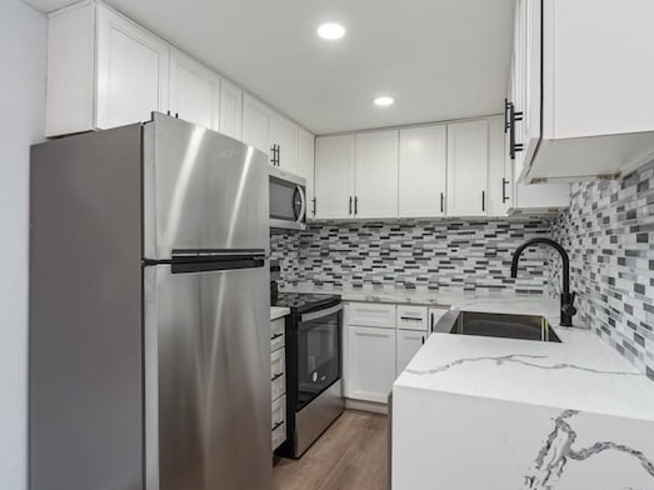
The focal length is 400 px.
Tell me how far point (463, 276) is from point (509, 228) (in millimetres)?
521

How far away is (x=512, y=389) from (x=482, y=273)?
2494 mm

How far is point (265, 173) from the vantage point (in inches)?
76.5

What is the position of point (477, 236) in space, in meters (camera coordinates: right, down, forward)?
(1.21, -0.07, 3.24)

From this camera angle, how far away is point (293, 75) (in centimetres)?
220

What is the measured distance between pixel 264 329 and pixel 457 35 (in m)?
1.59

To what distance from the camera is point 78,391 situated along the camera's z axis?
1447mm

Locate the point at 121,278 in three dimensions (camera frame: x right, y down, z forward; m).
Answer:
(-0.69, 0.11, 1.35)

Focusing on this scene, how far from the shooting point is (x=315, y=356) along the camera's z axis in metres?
2.64

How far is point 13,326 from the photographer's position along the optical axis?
1.53m

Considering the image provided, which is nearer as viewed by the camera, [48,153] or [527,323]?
[48,153]

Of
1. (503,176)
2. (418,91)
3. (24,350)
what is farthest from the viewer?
(503,176)

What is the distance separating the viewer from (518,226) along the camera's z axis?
313cm

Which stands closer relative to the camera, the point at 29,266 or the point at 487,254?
the point at 29,266

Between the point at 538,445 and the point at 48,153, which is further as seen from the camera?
the point at 48,153

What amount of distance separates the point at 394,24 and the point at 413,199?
1.57m

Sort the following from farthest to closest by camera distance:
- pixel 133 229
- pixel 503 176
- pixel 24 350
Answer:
pixel 503 176, pixel 24 350, pixel 133 229

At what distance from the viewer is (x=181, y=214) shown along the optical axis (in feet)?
4.62

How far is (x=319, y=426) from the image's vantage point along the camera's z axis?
2.66m

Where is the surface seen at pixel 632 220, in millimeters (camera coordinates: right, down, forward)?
(829, -66, 1093)

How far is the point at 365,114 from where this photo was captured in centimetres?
285

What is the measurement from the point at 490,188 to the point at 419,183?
509mm

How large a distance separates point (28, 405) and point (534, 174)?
202 centimetres
